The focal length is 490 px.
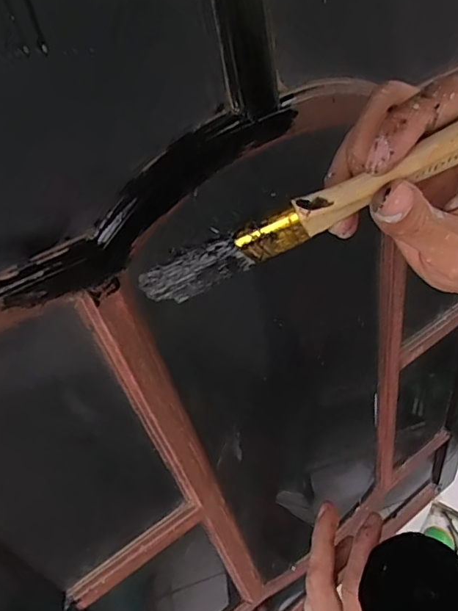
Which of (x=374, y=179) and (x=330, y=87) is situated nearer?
(x=374, y=179)

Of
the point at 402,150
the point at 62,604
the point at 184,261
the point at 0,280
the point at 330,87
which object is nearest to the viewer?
the point at 402,150

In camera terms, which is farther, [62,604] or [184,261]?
[62,604]

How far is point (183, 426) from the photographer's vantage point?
0.418m

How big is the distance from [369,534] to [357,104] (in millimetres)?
278

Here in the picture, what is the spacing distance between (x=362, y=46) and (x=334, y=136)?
0.163 m

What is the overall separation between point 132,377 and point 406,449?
169.7 cm

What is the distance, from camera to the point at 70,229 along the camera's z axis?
0.288 m

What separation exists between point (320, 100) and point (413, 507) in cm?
86.4

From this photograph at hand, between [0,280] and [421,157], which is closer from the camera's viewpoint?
[421,157]

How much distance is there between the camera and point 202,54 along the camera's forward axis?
0.272 m

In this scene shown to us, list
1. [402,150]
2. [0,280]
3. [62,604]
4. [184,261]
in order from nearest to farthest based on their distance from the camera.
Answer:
[402,150] < [184,261] < [0,280] < [62,604]

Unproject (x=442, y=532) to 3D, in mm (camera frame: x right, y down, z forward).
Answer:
(781, 826, 1698)

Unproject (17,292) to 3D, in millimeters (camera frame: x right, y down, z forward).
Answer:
(-115, -7, 280)

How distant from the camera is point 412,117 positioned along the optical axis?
0.562 ft

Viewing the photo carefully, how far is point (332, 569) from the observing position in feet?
0.977

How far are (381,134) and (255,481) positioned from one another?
144.9cm

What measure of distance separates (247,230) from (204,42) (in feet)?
0.464

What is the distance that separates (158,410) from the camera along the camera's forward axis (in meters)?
0.389

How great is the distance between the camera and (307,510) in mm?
1604

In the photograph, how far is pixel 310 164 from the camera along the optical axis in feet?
1.132

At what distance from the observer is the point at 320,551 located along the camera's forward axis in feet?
0.998

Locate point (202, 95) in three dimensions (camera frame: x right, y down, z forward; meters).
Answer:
(-0.014, -0.122, 0.284)
